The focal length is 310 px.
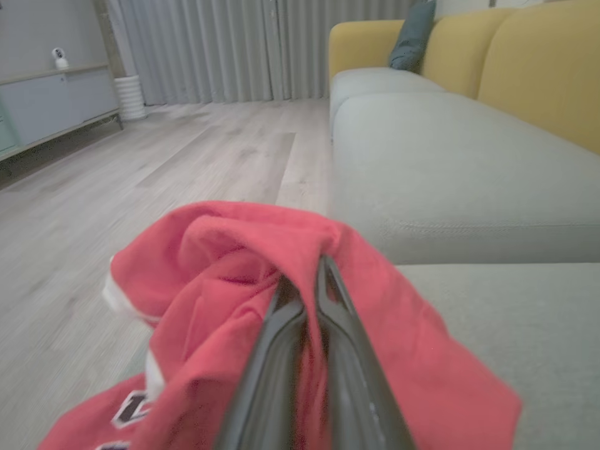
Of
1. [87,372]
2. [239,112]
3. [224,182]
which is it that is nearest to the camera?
[87,372]

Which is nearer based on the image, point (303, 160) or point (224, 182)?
point (224, 182)

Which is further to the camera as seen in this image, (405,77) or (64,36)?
(64,36)

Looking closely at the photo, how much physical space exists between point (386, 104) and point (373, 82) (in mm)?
647

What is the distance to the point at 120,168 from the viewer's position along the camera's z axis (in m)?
1.770

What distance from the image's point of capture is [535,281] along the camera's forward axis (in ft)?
0.925

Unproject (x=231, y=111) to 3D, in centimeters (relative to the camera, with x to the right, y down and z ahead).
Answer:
(-66.2, -110.9, 304.0)

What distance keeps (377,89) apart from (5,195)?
1.913 m

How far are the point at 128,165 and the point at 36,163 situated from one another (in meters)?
0.702

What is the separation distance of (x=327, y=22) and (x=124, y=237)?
9.877 feet

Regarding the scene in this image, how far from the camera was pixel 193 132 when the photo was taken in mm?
2368

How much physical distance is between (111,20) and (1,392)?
129.75 inches

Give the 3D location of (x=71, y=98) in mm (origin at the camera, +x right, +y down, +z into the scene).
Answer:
(-1534, -851, 2076)

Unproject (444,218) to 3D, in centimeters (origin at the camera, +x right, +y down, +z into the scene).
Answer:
(21.9, -1.0, 45.7)

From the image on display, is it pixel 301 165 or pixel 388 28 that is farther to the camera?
pixel 388 28

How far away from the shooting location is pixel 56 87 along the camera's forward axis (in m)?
1.949

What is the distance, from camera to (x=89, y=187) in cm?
156.3

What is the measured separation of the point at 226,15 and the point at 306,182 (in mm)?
2614

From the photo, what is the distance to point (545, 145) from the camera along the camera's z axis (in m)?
0.629

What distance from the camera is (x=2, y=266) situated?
3.334ft

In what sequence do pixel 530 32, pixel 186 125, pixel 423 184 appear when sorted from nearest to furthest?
1. pixel 423 184
2. pixel 530 32
3. pixel 186 125

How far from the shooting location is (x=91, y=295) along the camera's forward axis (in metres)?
0.864

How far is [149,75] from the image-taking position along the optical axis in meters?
3.362
